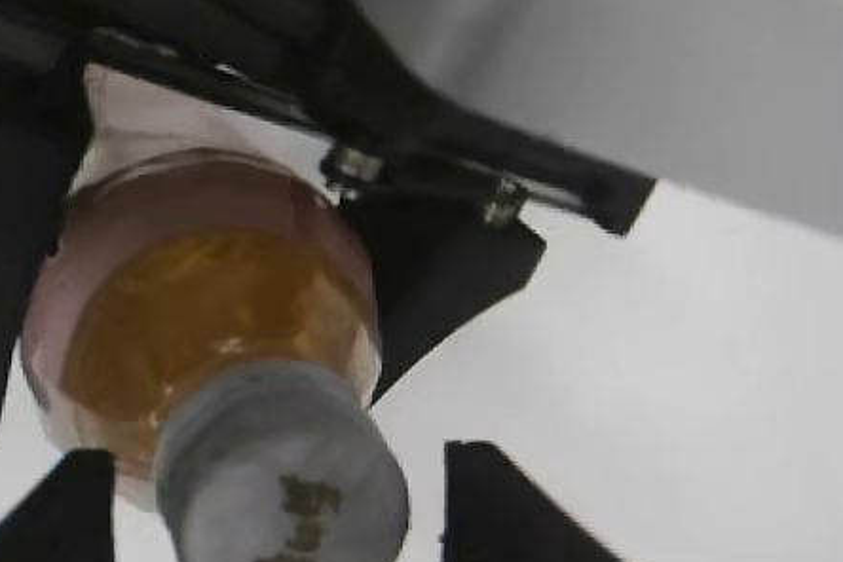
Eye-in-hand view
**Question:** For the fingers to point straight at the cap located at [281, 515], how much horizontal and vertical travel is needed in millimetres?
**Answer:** left 1 mm, up 10 mm

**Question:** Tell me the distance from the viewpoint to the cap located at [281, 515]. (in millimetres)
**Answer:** 106 mm

